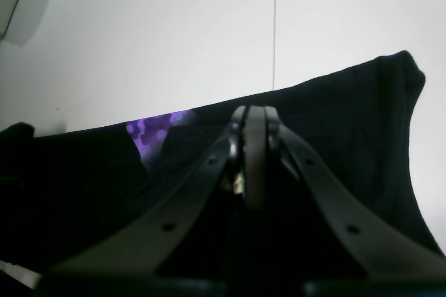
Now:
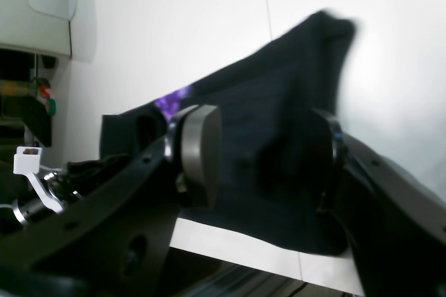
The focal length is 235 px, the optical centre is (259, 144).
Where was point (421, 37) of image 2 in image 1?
[427, 112]
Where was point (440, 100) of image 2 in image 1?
[443, 173]
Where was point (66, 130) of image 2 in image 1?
out of view
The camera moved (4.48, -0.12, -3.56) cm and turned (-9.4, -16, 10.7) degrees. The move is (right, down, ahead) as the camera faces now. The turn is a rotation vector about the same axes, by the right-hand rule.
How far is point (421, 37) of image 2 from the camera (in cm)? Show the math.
Same point in image 1: (427, 112)
Lens distortion: small
Without the rotation = (427, 112) rotated by (9.4, 16, -10.7) degrees = (553, 4)
Disparity in x = 553 - 421 = 132 px
Pixels from centre = 553 - 259 = 294 px
Depth = (focal length * move right - pixels from centre * move ahead) / disparity = (235 * 4.48 - 294 * (-3.56)) / 132 = (1052.8 - (-1046.64)) / 132 = 2099.44 / 132 = 15.9 cm
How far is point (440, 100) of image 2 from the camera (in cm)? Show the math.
Same point in image 1: (443, 173)
Lens distortion: small
Without the rotation = (443, 173) rotated by (9.4, 16, -10.7) degrees = (584, 83)
Disparity in x = 584 - 440 = 144 px
Pixels from centre = 584 - 259 = 325 px
Depth = (focal length * move right - pixels from centre * move ahead) / disparity = (235 * 4.48 - 325 * (-3.56)) / 144 = (1052.8 - (-1157)) / 144 = 2209.8 / 144 = 15.3 cm
